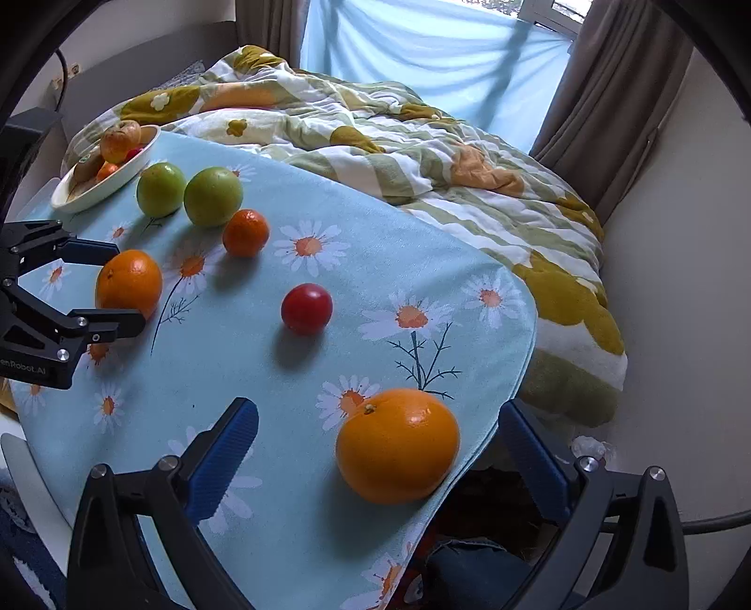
Verify: width of the red cherry tomato at column 306, row 306 > 2 inches? (yes/no)
No

Say the depth of the red cherry tomato at column 306, row 306. (Unit: inches) No need to be exact. Write numbers in words.
Seven inches

The red cherry tomato at column 306, row 306 and the small orange mandarin at column 397, row 446: distance, in inches? No need to be exact. Write numbers in words.
Four inches

At what distance from the camera does the small orange mandarin at column 397, row 446 appear, in inches? No need to be exact. Write numbers in words.
Four inches

